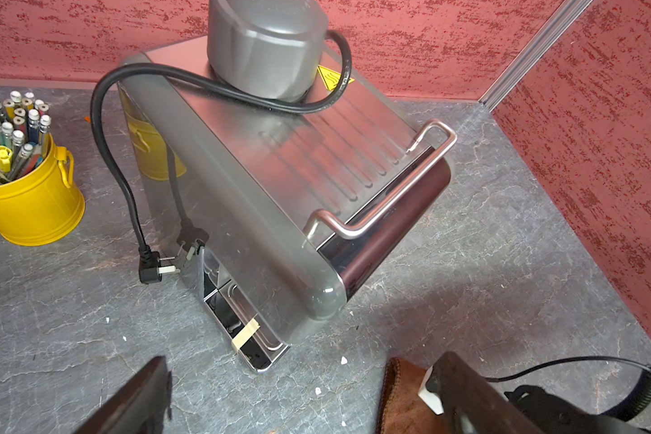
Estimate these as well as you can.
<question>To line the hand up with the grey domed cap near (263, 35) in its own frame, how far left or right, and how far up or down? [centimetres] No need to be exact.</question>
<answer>The in-plane displacement from the gripper axis to the grey domed cap near (263, 35) amounts to 2 centimetres left and 9 centimetres up.</answer>
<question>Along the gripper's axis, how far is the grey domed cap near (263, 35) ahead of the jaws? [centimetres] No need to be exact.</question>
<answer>Around 13 centimetres forward.</answer>
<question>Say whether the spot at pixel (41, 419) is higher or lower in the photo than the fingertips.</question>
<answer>The spot at pixel (41, 419) is lower in the photo.</answer>
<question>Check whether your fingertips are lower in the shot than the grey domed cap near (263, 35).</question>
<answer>Yes.</answer>
